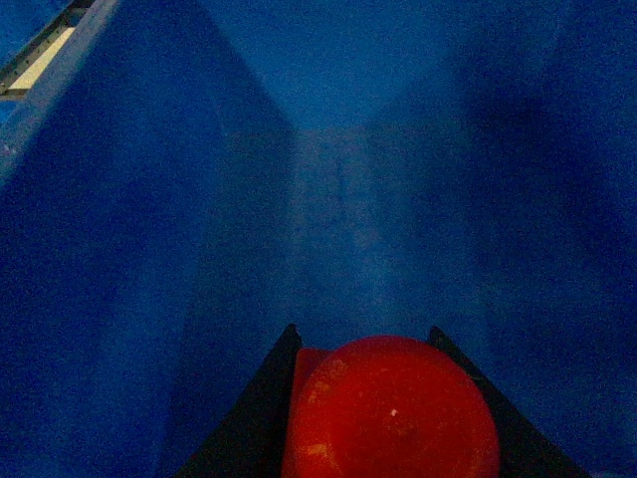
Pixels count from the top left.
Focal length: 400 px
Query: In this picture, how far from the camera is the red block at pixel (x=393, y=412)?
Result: 0.061 m
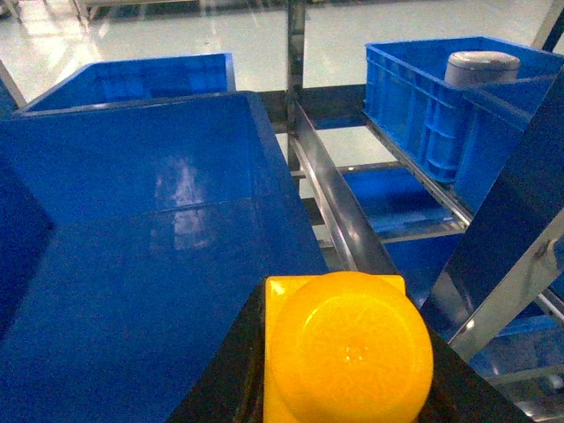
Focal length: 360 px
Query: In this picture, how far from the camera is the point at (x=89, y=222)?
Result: 0.521 m
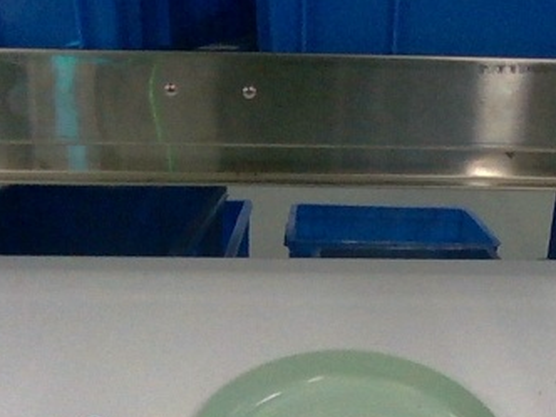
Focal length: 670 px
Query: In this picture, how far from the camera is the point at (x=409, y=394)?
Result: 0.414 m
